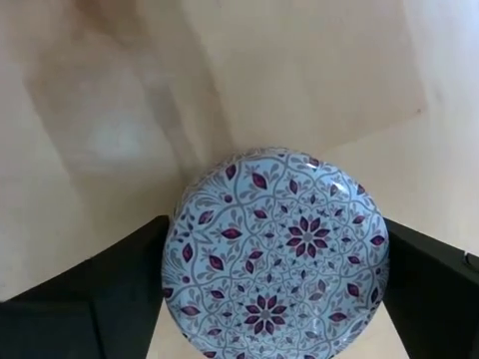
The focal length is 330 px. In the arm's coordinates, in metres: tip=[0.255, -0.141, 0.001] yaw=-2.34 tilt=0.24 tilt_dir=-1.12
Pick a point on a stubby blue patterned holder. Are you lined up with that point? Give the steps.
Stubby blue patterned holder: at (274, 252)
Going straight down, the gripper lands at: (276, 233)
Gap right in the image: about -0.004 m
Gap up in the image: about 0.003 m
Image right, in the arm's axes = (cos(yaw), sin(yaw)) = (cos(-2.34), sin(-2.34)) = (-0.696, -0.718)
Image up, in the arm's axes = (-sin(yaw), cos(yaw)) = (0.718, -0.696)
Move = gap right * image right + gap up * image up = -0.004 * (-0.696, -0.718) + 0.003 * (0.718, -0.696) = (0.005, 0.001) m
Target = tip + move = (0.255, -0.141) + (0.005, 0.001) = (0.260, -0.140) m
Distance to move = sqrt(0.005^2 + 0.001^2) = 0.005 m
Lined up (within 0.02 m)? 0.005 < 0.02, so yes
